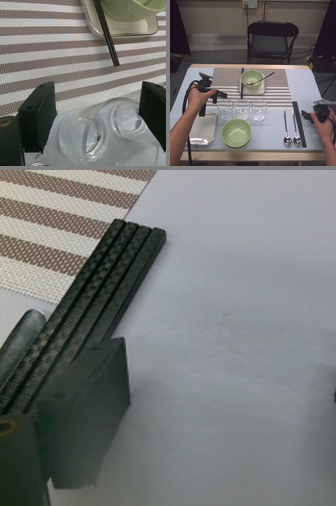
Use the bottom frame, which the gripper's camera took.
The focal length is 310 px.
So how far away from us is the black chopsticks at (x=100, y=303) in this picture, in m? Roughly 0.121 meters.
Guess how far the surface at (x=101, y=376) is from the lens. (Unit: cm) Roughly 7.6 centimeters.
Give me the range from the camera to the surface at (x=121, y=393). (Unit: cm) Roughly 9.0 centimeters.
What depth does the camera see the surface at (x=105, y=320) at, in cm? Roughly 11.7 centimeters.
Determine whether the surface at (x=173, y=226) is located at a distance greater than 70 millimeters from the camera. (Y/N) Y.
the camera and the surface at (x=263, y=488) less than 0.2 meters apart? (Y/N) Y.
